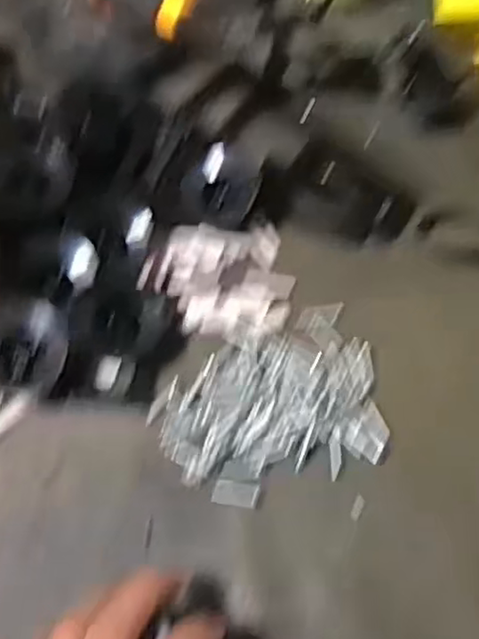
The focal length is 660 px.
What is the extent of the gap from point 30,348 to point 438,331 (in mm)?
223

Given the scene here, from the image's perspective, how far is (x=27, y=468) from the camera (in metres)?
0.337

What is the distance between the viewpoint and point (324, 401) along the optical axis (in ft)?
1.133

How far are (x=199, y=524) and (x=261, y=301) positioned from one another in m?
0.126

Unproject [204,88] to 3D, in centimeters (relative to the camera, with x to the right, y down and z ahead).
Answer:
(-2.3, -15.5, 44.0)

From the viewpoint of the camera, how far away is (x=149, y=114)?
1.368 feet

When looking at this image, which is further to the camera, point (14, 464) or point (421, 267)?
point (421, 267)

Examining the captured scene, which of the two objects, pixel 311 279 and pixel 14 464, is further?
pixel 311 279

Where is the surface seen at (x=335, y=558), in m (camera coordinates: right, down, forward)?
(0.046, 0.115, 0.315)

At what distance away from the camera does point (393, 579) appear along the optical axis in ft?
1.014

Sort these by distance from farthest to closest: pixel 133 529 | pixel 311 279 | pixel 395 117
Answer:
pixel 395 117, pixel 311 279, pixel 133 529

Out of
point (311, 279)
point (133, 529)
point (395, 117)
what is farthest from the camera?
point (395, 117)

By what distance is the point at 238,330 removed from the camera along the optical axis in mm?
369

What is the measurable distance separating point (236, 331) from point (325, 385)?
0.058 m

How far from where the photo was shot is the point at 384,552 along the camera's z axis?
1.033ft

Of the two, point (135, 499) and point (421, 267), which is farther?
point (421, 267)

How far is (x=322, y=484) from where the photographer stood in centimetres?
33.0

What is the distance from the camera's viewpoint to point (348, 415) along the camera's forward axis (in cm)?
34.2

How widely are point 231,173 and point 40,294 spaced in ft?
0.445

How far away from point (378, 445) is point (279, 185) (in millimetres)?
170

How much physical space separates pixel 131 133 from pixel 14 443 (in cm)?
19.6

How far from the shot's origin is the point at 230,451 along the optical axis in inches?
13.14

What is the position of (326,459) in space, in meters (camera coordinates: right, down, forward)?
(0.045, 0.071, 0.335)
